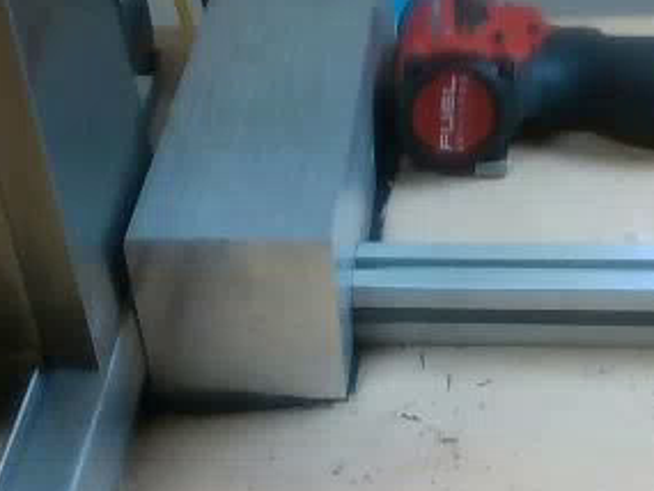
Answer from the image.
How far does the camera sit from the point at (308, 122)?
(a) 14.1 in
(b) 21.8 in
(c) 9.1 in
(b) 21.8 in
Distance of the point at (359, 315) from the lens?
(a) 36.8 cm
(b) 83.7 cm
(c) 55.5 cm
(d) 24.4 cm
(c) 55.5 cm
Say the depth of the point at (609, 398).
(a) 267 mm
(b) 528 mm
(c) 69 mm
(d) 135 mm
(b) 528 mm
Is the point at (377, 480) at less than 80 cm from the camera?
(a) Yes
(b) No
(a) Yes
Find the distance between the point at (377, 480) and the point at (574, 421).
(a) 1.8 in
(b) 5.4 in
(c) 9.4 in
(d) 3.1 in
(d) 3.1 in
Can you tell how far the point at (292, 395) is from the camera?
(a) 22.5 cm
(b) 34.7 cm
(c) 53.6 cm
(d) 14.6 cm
(c) 53.6 cm
